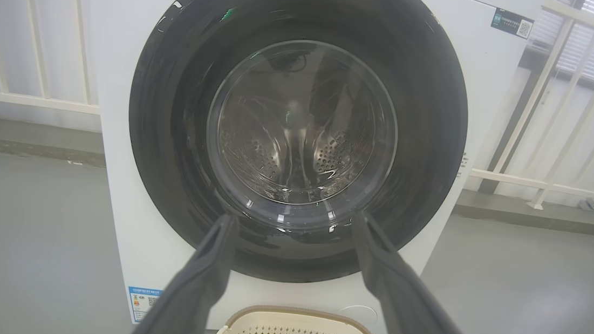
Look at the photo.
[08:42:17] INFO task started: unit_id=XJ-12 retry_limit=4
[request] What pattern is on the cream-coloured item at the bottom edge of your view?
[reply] rows of small holes
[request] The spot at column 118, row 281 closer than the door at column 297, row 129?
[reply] No
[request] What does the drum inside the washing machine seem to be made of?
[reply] It seems to be made of shiny metal.
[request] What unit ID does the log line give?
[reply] XJ-12
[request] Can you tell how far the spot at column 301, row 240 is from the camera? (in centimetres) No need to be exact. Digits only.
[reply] 47
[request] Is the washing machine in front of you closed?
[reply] Yes, its round door is shut.
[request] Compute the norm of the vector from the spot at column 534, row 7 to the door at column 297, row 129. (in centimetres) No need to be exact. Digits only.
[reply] 38
